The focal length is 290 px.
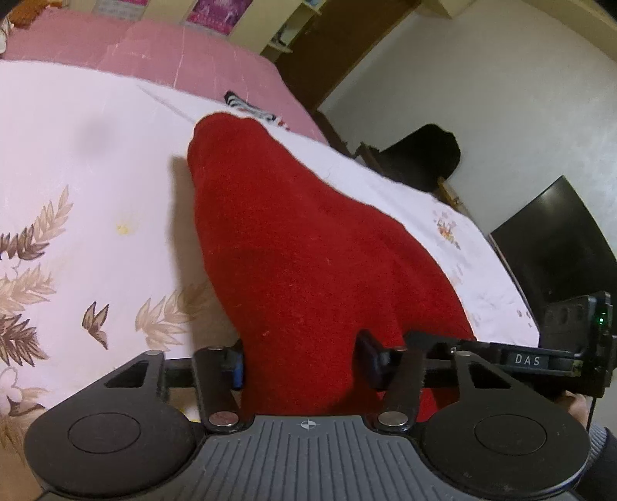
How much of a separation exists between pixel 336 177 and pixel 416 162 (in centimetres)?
218.1

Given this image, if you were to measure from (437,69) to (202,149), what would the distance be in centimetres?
302.6

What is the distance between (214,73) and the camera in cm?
93.7

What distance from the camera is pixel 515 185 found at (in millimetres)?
1743

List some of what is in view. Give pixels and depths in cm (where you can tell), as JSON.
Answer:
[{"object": "white floral bedsheet", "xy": [77, 162], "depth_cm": 15.7}, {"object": "red fleece garment", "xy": [309, 247]}, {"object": "black screen", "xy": [555, 247], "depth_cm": 136.3}, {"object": "pink bedspread", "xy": [154, 46], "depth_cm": 80.0}, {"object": "dark chair", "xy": [424, 154], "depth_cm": 220.8}]

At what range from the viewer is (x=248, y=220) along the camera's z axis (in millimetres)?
140

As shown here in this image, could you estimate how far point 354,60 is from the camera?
107.50 inches

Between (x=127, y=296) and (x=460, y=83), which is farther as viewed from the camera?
(x=460, y=83)

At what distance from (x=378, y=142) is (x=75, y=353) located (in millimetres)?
3056

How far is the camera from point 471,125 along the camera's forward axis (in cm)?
198.3

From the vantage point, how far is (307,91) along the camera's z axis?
9.749 ft

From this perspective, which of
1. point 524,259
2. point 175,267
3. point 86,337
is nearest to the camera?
point 86,337

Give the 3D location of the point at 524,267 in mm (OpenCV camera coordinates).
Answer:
(1406, -23, 1530)

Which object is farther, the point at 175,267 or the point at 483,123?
the point at 483,123

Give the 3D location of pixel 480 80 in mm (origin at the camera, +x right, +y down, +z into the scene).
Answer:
(1518, -1696, 1845)

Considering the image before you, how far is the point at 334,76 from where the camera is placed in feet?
9.480

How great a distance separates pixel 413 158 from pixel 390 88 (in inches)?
40.12

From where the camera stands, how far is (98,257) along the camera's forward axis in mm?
142
